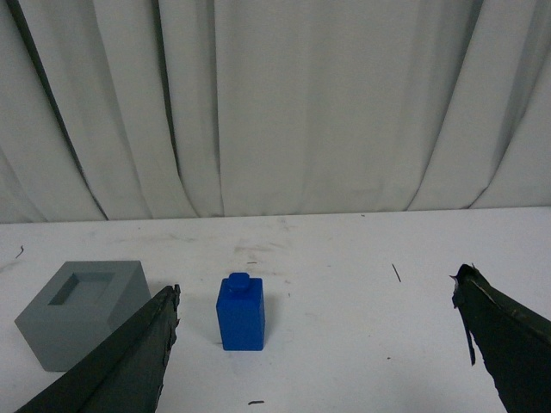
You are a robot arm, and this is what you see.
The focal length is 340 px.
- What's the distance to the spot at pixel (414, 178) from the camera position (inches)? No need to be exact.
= 23
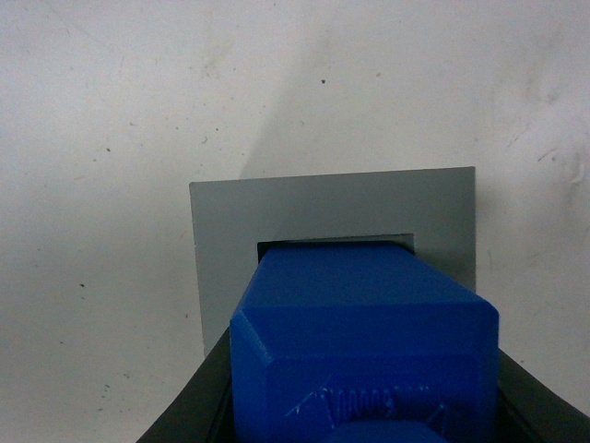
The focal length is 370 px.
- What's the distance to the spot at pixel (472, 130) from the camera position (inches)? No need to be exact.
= 8
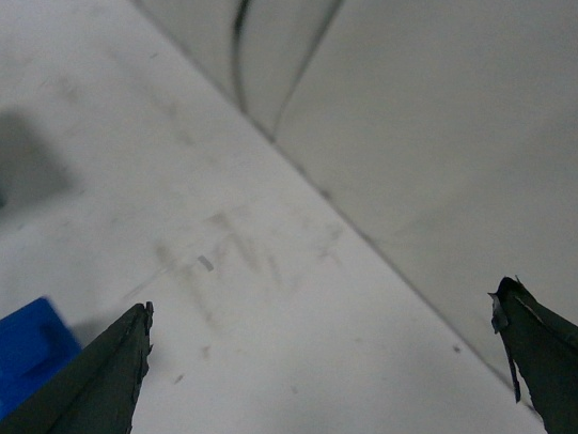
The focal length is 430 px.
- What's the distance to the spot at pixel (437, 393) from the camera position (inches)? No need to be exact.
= 14
